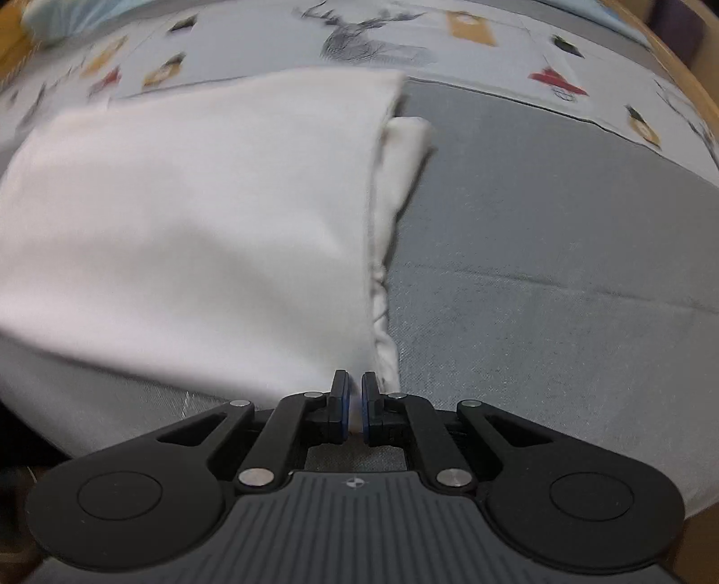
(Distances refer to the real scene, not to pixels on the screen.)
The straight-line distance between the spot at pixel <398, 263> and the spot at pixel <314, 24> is 39 cm.
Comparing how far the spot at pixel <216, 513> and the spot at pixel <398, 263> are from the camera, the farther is the spot at pixel <398, 263>.
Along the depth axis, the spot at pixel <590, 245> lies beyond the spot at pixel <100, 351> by 4 cm.
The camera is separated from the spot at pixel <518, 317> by 20 cm.
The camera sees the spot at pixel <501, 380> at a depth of 18 cm.
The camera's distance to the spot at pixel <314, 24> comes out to 34 cm.
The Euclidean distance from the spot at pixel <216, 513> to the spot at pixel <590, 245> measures 28 cm.
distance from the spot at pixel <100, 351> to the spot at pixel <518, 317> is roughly 27 cm
